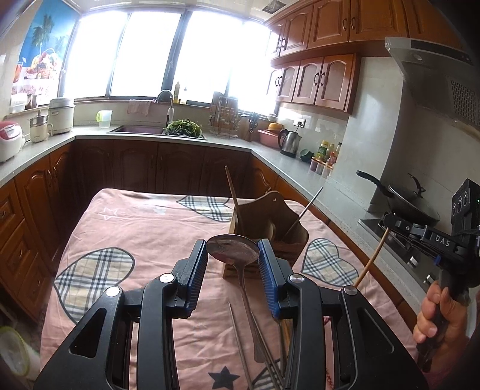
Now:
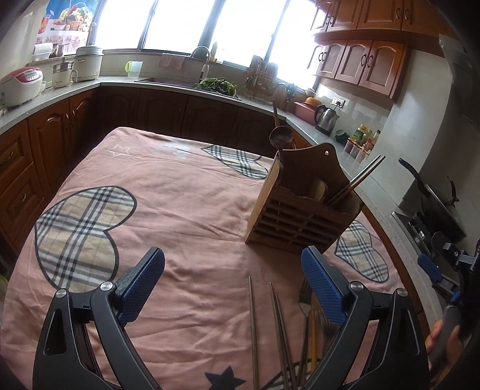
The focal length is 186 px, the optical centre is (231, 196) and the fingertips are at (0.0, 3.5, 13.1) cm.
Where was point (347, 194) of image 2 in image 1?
[296, 227]
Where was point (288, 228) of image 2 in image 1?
[253, 262]
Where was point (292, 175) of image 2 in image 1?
[250, 220]
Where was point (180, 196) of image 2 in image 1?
[166, 249]
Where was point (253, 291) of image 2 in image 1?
[233, 311]
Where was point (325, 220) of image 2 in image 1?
[281, 251]
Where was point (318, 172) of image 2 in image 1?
[270, 215]
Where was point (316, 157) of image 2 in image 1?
[266, 204]
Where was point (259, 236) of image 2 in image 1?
[232, 272]
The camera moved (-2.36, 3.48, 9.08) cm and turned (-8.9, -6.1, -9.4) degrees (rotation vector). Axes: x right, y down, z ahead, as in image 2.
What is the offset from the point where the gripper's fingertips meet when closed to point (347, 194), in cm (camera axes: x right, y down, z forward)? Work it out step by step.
In image 1: (296, 227)
Lens distortion: too large to triangulate
Estimated depth ≈ 26.4 cm
Right of the camera ≈ 19.4 cm
Down from the camera ≈ -0.4 cm
Offset = (right, down, depth) - fingertips = (19.4, -0.4, 26.4) - (0.0, 3.5, 13.1) = (19.4, -3.9, 13.3) cm
Between the fingers? no
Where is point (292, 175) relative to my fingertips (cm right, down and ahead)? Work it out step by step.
In image 1: (250, 220)
Lens distortion: too large to triangulate
Estimated depth ≈ 27.4 cm
Right of the camera ≈ 9.5 cm
Down from the camera ≈ -3.3 cm
Offset = (right, down, depth) - fingertips = (9.5, -3.3, 27.4) - (0.0, 3.5, 13.1) = (9.5, -6.8, 14.3) cm
Between the fingers? no
